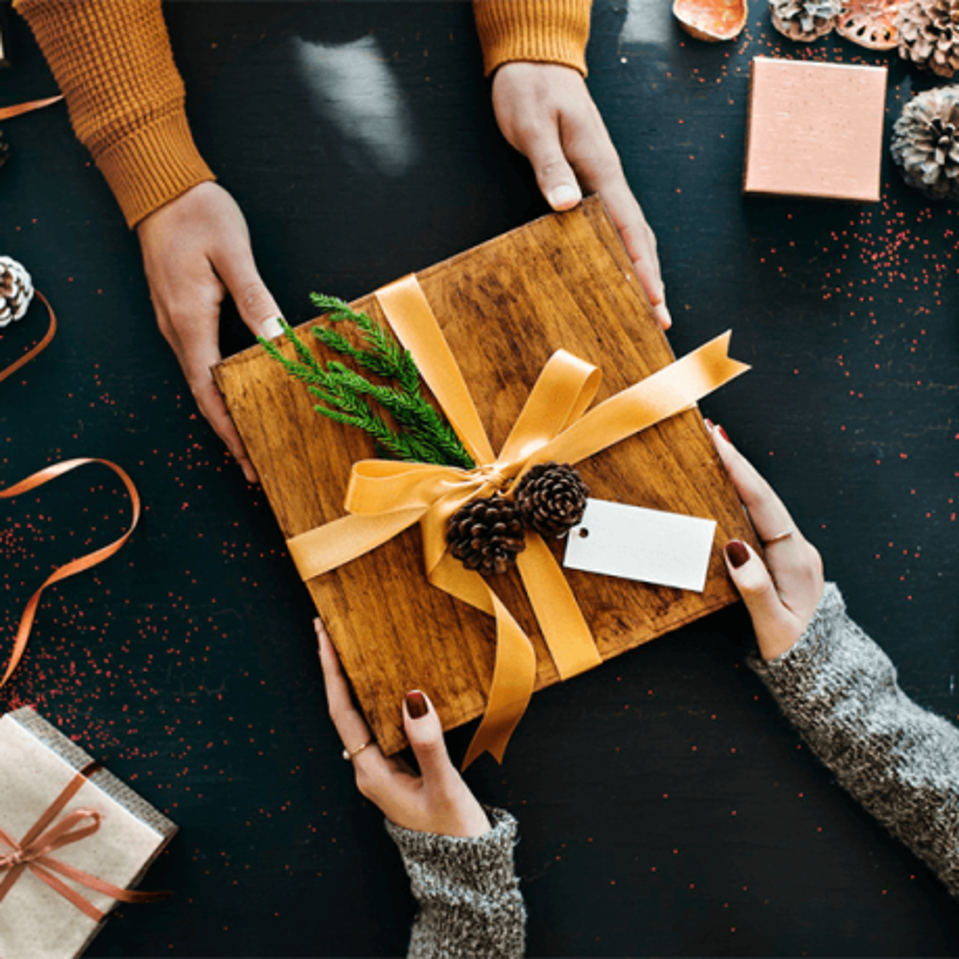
Q1. Find the depth of the gold ribbon at (518, 455). No need to be exact.
A1. 586 millimetres

Q2. Find the depth of the wooden gift box at (499, 374). No need to be exact.
A2. 597 millimetres

Q3. Find the depth of pixel (591, 299). No need to be exact.
A3. 599 millimetres

Q4. Find the depth of the green pine sprig at (367, 395). No need to be exact.
A4. 590 millimetres

Q5. Find the depth of the knit sweater cuff at (461, 857). No need to be exact.
A5. 646 millimetres

Q6. Find the depth of the pink gift box at (814, 130). No need to be exact.
A6. 694 millimetres

Q7. depth from camera for the white gift tag
No need to be exact.
A7. 587 millimetres

Q8. Has pixel (230, 109) got more than 470 millimetres of space between it and the camera?
A8. yes

